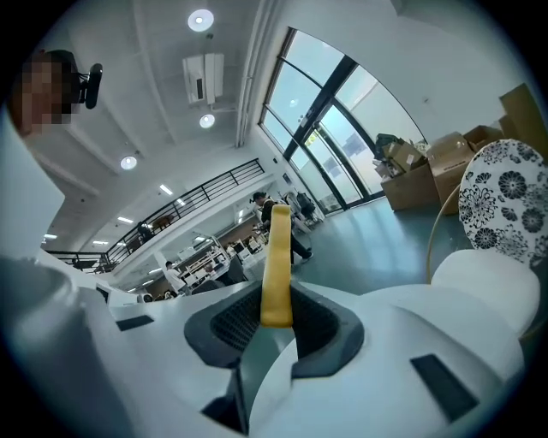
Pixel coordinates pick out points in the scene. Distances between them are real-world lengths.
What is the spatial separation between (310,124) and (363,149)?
4.893 ft

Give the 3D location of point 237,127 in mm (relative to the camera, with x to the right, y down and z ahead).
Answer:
(-1412, -3461, 4248)

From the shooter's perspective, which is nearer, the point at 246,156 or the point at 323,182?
the point at 323,182

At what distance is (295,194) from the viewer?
4179mm

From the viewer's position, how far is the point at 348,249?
177.5 cm

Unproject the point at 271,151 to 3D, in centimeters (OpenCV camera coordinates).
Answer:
(-13.5, -238.5, 431.3)

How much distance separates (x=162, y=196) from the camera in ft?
16.428

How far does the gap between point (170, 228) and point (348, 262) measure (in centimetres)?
503.3

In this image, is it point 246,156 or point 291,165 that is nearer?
point 291,165

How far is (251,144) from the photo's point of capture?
16.455ft

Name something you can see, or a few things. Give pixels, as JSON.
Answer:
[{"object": "bread", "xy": [276, 256]}]

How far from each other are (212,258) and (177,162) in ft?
13.499

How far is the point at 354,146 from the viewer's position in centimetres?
238.1

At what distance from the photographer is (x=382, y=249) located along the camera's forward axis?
1.258 metres

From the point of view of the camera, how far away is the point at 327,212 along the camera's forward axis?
4.251 meters

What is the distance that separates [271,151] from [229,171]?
6.108 ft

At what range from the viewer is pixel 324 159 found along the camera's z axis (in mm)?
3229

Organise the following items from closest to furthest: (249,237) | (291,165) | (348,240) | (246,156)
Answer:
(348,240), (291,165), (246,156), (249,237)
